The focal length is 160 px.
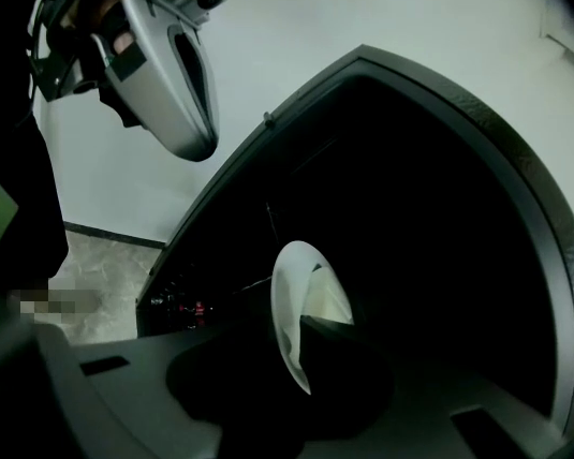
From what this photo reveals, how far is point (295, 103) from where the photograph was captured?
0.115m

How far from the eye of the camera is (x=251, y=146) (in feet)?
0.452

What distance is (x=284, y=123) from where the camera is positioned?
118 mm

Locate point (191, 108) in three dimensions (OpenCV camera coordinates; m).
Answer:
(-0.051, -0.065, 0.069)

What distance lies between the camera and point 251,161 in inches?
5.43

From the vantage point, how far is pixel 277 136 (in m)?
0.124

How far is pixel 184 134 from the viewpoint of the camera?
0.261 ft

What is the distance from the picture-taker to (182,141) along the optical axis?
83 mm

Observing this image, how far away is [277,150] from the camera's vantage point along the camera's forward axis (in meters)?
0.134

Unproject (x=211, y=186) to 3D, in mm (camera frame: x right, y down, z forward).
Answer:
(-84, -49, 170)

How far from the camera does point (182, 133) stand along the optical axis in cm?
7.9

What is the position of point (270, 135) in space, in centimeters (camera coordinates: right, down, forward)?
(-1.3, -7.8, 12.5)
